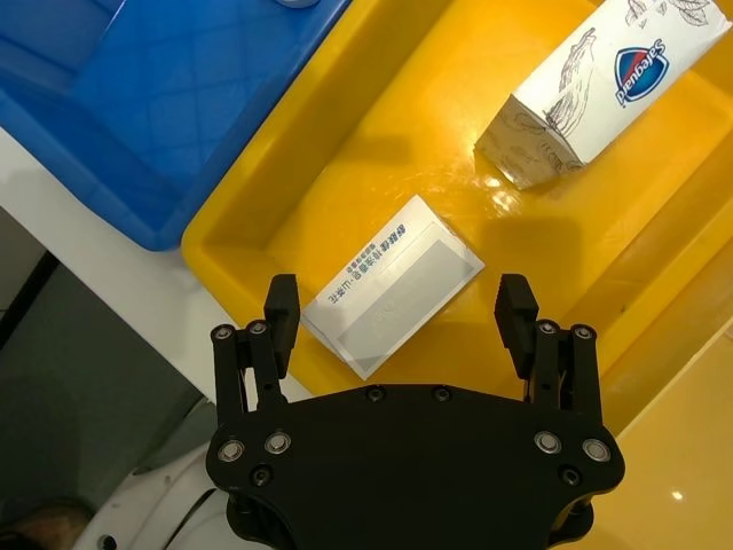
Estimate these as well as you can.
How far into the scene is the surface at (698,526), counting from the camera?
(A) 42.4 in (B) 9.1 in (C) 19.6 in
B
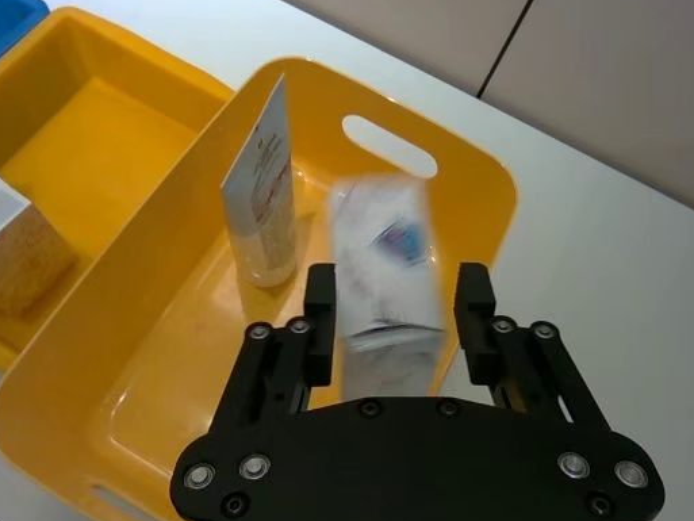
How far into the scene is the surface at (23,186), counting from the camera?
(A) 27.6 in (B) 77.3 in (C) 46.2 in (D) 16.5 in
D
